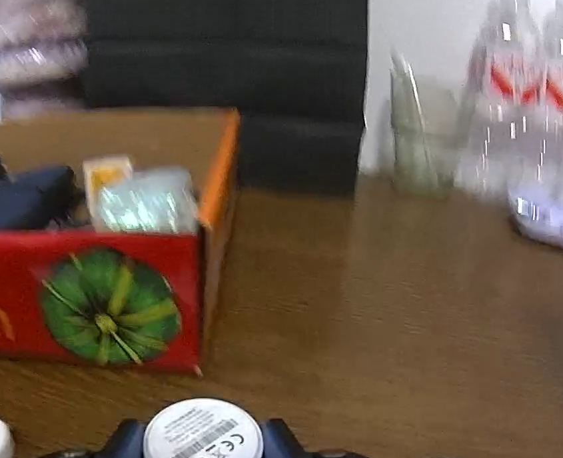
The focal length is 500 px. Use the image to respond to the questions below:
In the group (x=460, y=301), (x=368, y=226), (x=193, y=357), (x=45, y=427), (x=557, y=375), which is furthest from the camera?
(x=368, y=226)

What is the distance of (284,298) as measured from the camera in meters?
0.273

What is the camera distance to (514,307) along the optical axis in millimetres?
287

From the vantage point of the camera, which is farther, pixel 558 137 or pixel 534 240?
pixel 558 137

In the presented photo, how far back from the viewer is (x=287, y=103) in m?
0.407

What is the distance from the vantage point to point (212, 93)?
41.7 centimetres

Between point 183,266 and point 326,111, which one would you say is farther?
point 326,111

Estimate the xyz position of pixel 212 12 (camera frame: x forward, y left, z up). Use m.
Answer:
(0.392, 0.052, 0.187)

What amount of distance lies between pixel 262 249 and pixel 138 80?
0.212m

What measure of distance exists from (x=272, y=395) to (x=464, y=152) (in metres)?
0.352

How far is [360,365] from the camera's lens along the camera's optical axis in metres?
0.225

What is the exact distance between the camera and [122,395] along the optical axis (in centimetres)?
19.1

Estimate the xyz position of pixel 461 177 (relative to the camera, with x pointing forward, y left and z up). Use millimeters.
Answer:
(480, -183, 56)

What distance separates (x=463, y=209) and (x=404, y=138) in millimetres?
85

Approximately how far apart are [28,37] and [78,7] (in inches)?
2.42

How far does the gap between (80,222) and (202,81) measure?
0.167 m

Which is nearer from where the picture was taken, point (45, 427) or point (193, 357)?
point (45, 427)

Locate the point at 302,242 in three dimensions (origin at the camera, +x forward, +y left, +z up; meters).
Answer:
(0.340, -0.015, -0.009)

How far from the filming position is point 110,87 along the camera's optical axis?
42.8cm

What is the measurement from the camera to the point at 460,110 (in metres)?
0.471

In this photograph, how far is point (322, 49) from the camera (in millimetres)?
382

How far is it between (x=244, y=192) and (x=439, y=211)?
0.172 m

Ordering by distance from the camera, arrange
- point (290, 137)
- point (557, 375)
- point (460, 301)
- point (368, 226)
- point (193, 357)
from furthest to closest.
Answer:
point (290, 137) > point (368, 226) > point (460, 301) > point (557, 375) > point (193, 357)
